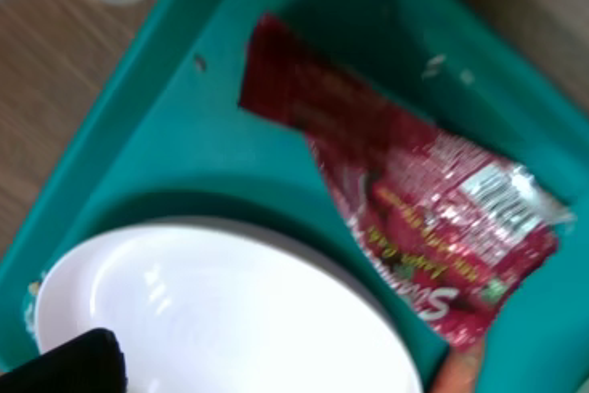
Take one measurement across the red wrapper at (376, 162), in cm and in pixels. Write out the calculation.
True span ≈ 13.0 cm
Endpoints: (249, 54), (520, 283)
Span in pixels = √((520 - 249)² + (283 - 54)²) = 355 px
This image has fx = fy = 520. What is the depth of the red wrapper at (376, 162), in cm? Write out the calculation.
Depth = focal length × true span / span in pixels = 520 × 13.0 / 355 = 19.0 cm
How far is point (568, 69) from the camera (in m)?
0.17
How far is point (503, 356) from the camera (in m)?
0.24
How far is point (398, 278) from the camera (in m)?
0.20
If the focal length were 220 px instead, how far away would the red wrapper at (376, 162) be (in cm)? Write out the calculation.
Depth = focal length × true span / span in pixels = 220 × 13.0 / 355 = 8.1 cm
